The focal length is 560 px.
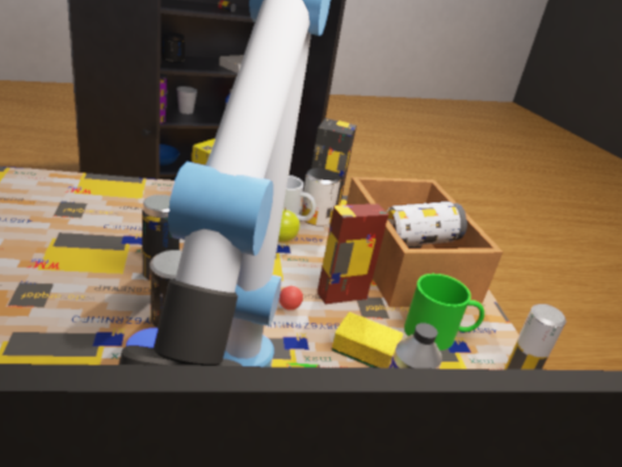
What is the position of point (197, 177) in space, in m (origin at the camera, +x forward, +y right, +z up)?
(0.479, -0.096, 0.047)

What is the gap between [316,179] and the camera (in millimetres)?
1185

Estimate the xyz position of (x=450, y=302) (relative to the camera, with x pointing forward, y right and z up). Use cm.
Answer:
(96.7, 24.6, -12.1)

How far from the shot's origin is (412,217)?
3.397ft

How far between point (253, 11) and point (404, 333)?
580 millimetres

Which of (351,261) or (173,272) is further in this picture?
(351,261)

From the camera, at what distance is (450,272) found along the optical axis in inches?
39.54

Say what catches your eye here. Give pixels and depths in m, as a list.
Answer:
- can (322, 194): 1.194 m
- mug (441, 312): 0.887 m
- sponge (365, 341): 0.856 m

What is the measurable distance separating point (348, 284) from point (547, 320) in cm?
33.6

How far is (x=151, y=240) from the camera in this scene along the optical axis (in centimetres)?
92.5

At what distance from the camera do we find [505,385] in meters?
0.345

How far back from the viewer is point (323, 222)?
123.1 centimetres

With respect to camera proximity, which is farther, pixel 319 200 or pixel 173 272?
pixel 319 200

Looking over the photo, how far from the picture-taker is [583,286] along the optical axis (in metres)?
2.527

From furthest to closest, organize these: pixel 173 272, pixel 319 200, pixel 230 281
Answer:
pixel 319 200 → pixel 173 272 → pixel 230 281

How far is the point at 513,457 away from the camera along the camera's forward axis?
0.377 m

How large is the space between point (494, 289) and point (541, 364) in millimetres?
1596

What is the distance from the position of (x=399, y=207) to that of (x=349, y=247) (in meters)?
0.166
